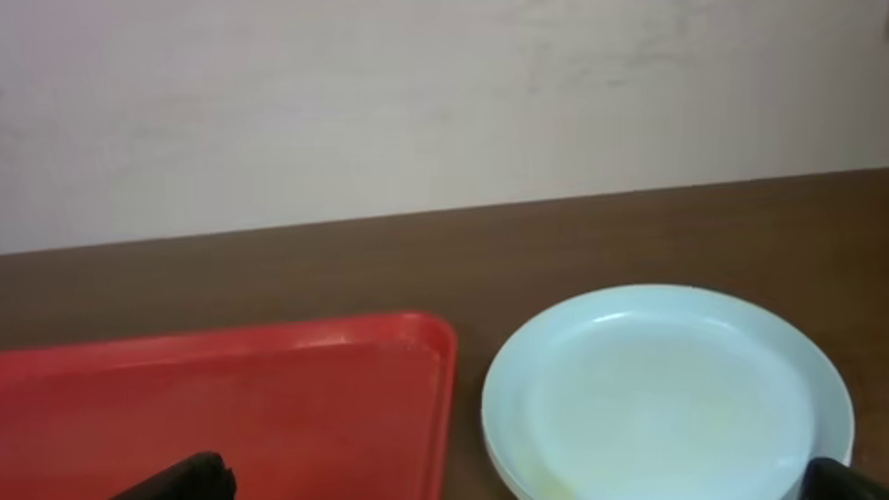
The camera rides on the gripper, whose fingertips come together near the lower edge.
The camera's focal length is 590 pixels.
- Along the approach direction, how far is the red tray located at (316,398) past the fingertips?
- approx. 240 mm
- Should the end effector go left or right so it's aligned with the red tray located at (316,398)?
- left
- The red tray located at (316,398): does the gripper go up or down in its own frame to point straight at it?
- down
